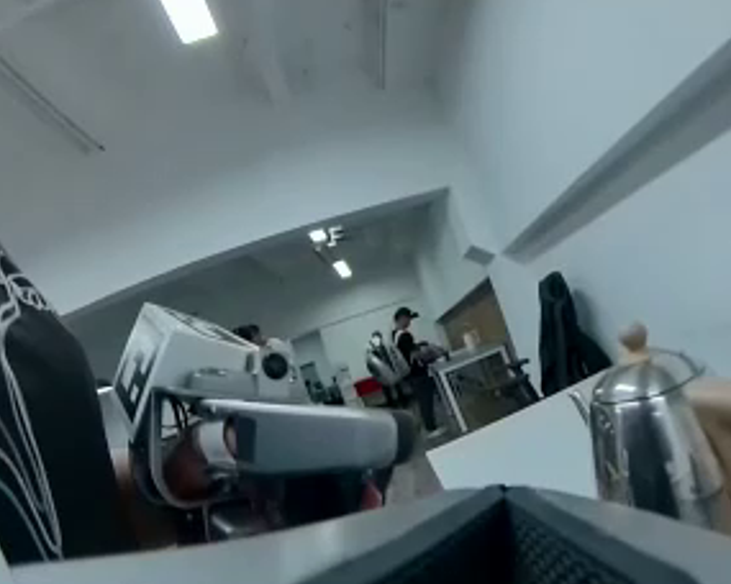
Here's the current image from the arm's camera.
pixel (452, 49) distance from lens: 237 centimetres
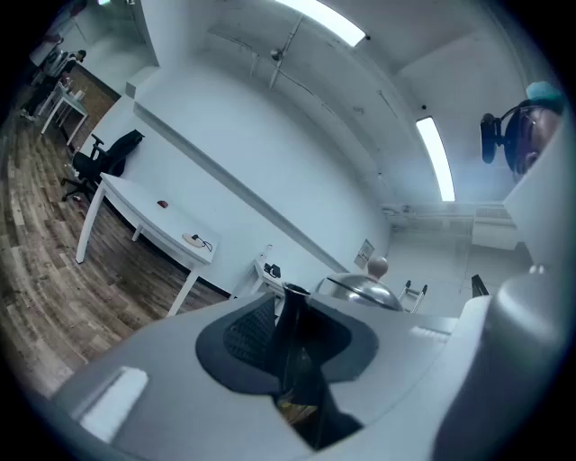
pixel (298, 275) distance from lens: 215 centimetres
